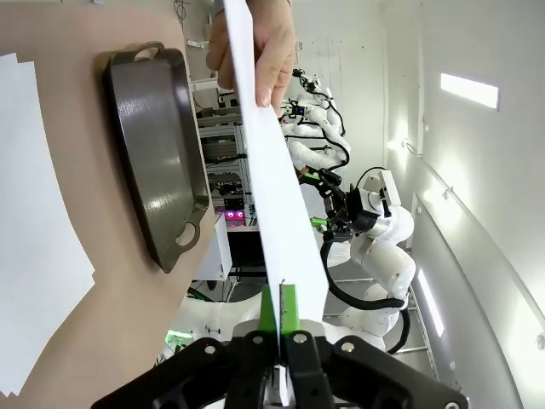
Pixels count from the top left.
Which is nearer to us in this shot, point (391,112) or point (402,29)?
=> point (402,29)
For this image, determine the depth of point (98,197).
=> about 38.5 cm
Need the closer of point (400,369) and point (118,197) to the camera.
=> point (400,369)
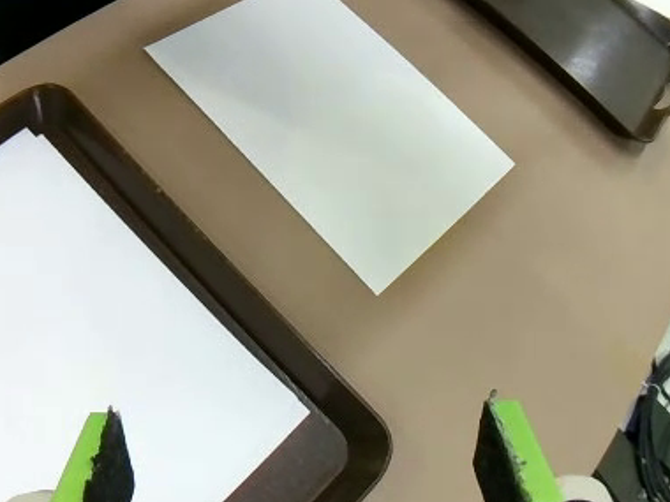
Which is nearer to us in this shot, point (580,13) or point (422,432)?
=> point (422,432)
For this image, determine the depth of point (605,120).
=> about 64.6 cm
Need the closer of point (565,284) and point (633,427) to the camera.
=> point (565,284)
